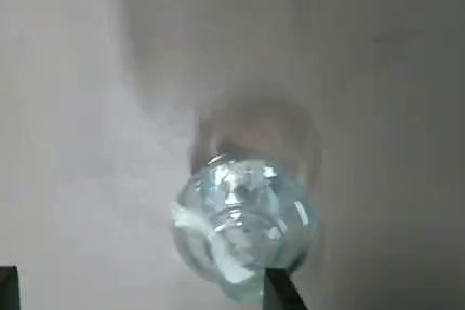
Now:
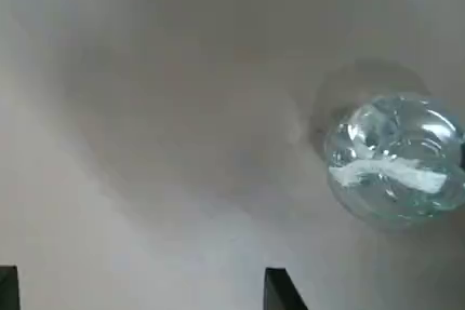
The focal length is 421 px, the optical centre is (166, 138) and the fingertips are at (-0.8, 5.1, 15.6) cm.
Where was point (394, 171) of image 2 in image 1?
[213, 244]
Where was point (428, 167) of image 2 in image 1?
[245, 258]
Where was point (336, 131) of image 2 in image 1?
[211, 165]
